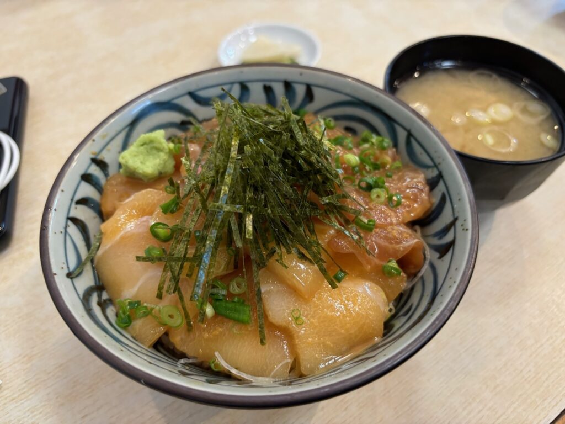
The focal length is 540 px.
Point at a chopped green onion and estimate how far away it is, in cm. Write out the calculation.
Pixel: (233, 310)
Endpoints: (212, 303), (250, 316)
Span in pixels = sqrt((250 - 212)^2 + (316 - 303)^2) = 40 px
Real span ≈ 1.7 cm
Distance from the camera = focal length * real span / span in pixels = 540 * 1.7 / 40 = 22.9 cm
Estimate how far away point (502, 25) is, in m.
0.48
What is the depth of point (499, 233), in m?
0.32
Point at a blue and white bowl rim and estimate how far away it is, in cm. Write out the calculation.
Pixel: (253, 399)
Endpoints: (46, 281), (467, 281)
Span in pixels = 467 - 46 = 421 px
Real span ≈ 15.4 cm
Distance from the camera = focal length * real span / span in pixels = 540 * 15.4 / 421 = 19.8 cm
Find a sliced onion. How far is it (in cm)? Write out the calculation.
Pixel: (241, 373)
Endpoints: (214, 355), (278, 380)
Span in pixels = sqrt((278 - 214)^2 + (380 - 355)^2) = 69 px
Real span ≈ 2.8 cm
Distance from the camera = focal length * real span / span in pixels = 540 * 2.8 / 69 = 21.9 cm
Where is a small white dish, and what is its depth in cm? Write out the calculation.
Pixel: (273, 33)
Endpoints: (219, 44), (319, 42)
Span in pixels = sqrt((319 - 219)^2 + (44 - 42)^2) = 100 px
Real span ≈ 8.1 cm
Distance from the camera = focal length * real span / span in pixels = 540 * 8.1 / 100 = 43.7 cm
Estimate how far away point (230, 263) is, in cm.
23.1
